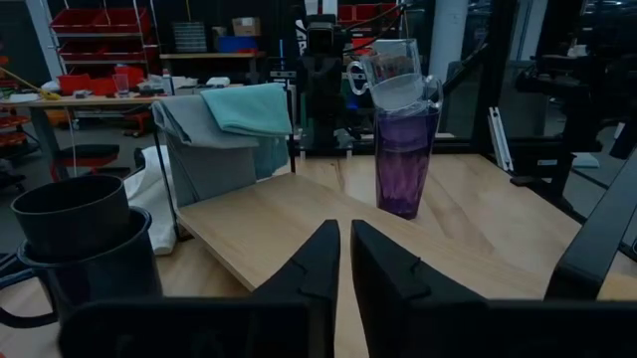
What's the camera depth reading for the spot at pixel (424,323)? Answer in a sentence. Measured from the camera, the spot at pixel (424,323) is 0.05 metres away.
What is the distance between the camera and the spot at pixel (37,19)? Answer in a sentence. The photo places the spot at pixel (37,19) at a depth of 5.15 metres.
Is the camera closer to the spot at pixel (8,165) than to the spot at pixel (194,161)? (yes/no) no
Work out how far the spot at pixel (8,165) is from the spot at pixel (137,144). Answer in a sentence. The vector from the spot at pixel (8,165) to the spot at pixel (137,144) has a length of 1.28 metres.
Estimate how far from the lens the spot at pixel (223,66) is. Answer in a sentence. The distance from the camera to the spot at pixel (223,66) is 5.42 metres.
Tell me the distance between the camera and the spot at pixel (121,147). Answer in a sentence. The spot at pixel (121,147) lies at roughly 3.96 metres from the camera.
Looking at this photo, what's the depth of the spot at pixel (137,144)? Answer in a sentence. From the viewpoint of this photo, the spot at pixel (137,144) is 4.11 metres away.
